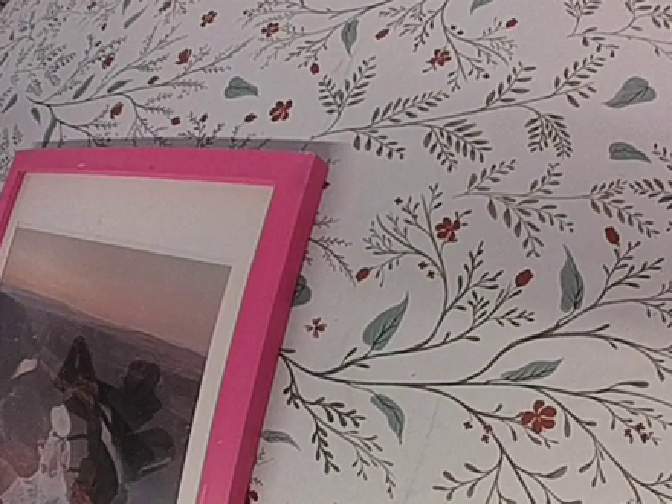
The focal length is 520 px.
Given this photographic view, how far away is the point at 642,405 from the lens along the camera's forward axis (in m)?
0.204

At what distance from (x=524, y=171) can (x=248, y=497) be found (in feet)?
0.762

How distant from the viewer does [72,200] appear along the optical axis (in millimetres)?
384

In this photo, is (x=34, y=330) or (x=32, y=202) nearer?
(x=34, y=330)

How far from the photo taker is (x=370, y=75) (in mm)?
317

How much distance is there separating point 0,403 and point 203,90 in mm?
299

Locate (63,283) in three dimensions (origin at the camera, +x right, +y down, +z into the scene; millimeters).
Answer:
(-208, 21, 361)

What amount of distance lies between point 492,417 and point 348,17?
275 mm

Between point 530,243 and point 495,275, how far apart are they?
2.4 cm

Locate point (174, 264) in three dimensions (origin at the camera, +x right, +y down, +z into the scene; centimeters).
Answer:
(-10.2, 0.7, 31.9)

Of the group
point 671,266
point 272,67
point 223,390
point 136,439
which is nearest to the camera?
point 671,266

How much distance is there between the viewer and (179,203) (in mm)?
333

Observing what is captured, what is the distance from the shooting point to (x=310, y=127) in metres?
0.321

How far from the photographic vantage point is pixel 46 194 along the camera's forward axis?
40.3cm

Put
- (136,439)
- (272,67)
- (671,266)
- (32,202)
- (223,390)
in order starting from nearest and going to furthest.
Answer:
(671,266) < (223,390) < (136,439) < (272,67) < (32,202)

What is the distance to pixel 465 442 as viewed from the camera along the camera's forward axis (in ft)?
0.759

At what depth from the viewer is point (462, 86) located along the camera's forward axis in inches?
11.43

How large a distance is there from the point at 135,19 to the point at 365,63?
0.273 metres

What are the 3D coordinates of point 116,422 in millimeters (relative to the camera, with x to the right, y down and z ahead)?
(-143, 106, 303)

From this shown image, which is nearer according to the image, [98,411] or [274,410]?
[274,410]

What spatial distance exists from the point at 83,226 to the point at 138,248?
0.070m

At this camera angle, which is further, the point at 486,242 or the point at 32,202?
the point at 32,202

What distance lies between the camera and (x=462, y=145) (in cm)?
27.8
